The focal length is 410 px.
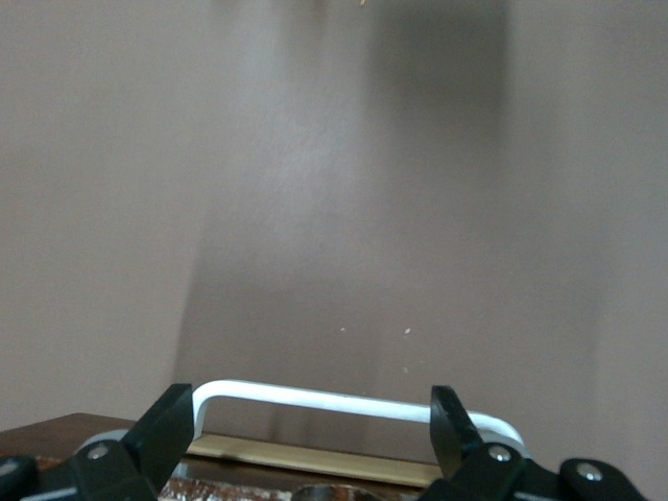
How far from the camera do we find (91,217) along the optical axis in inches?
14.56

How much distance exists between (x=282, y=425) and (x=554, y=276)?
0.268 m

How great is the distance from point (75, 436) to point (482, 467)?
20.8 centimetres

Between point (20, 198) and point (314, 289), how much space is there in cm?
28.9

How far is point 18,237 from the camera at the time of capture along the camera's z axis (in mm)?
369

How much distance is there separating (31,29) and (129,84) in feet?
0.388

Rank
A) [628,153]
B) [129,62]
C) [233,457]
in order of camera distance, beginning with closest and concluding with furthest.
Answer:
[233,457] < [628,153] < [129,62]

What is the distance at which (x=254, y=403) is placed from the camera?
1.124ft

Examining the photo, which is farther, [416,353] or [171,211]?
[171,211]

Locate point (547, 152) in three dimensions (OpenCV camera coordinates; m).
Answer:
(0.193, -0.094, 0.368)

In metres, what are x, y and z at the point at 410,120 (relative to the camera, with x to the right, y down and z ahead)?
(0.068, -0.125, 0.376)

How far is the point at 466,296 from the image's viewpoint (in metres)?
0.352

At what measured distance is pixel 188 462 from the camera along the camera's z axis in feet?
0.615

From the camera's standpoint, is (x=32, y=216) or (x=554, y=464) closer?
(x=554, y=464)

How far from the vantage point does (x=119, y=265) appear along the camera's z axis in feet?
1.189

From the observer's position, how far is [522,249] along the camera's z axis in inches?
14.03

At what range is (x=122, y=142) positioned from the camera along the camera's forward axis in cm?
38.0
